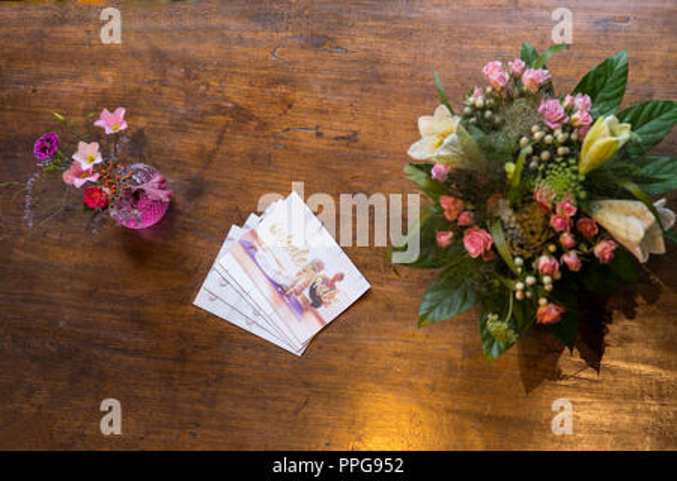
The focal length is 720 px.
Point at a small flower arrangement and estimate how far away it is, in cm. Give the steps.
Location: (103, 175)
Edge pixels: (36, 142), (167, 206)
Apparent span = √((167 − 36)² + (206 − 142)²) = 146 px
Real span ≈ 16.6 cm
Depth = focal length × real span ÷ apparent span = 720 × 16.6 ÷ 146 = 81.9 cm
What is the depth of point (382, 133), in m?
0.85
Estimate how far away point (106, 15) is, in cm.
90.0
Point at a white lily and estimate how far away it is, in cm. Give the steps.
Location: (434, 133)
Edge pixels: (415, 158), (449, 111)
Apparent span = √((449 − 415)² + (158 − 111)²) = 58 px
Real span ≈ 5.4 cm
Depth = focal length × real span ÷ apparent span = 720 × 5.4 ÷ 58 = 67.0 cm
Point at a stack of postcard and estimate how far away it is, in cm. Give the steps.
Location: (282, 277)
Edge pixels: (200, 289), (355, 268)
Apparent span = √((355 − 200)² + (289 − 268)²) = 156 px
Real span ≈ 18.3 cm
Depth = focal length × real span ÷ apparent span = 720 × 18.3 ÷ 156 = 84.5 cm
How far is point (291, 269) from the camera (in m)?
0.85
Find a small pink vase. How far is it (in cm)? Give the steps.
Location: (140, 202)
Edge pixels: (134, 227), (146, 164)
Apparent span = √((146 − 134)² + (227 − 164)²) = 64 px
Real span ≈ 7.5 cm
Depth = focal length × real span ÷ apparent span = 720 × 7.5 ÷ 64 = 84.4 cm
